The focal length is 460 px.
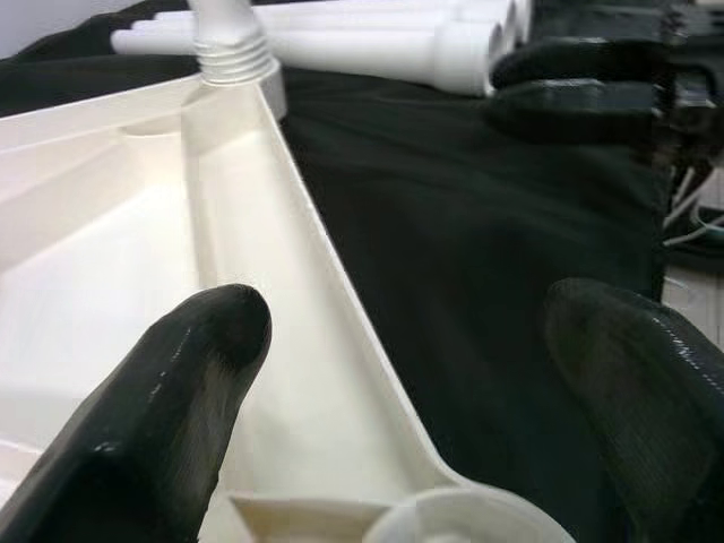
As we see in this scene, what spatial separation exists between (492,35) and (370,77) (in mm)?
105

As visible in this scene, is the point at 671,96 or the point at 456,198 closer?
the point at 671,96

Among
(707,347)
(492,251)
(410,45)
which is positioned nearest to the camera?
(707,347)

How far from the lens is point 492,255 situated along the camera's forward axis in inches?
8.76

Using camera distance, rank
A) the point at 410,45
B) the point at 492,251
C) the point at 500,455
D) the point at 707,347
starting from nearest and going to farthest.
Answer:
the point at 707,347, the point at 500,455, the point at 492,251, the point at 410,45

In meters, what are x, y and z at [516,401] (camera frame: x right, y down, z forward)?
(0.053, 0.047, 0.165)

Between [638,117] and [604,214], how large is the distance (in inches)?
2.54

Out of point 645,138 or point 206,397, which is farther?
point 645,138

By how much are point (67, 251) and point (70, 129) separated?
0.247 ft

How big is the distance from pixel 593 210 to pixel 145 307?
22.4 centimetres

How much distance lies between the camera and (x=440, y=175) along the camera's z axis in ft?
0.903

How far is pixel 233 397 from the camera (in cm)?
8.2

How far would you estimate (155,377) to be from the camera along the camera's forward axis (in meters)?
0.063

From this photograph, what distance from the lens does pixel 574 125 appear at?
0.631ft

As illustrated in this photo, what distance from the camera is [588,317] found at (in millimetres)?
85

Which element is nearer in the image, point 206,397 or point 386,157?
point 206,397

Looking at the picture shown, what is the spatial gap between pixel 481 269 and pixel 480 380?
2.43 inches

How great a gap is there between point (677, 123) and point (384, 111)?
0.216 m

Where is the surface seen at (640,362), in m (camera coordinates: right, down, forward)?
(0.042, 0.014, 0.070)

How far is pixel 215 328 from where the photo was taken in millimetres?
77

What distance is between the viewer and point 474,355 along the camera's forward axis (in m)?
0.182

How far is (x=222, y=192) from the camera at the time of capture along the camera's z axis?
25.8 cm

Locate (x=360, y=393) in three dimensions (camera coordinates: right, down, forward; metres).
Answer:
(-0.003, 0.041, 0.153)
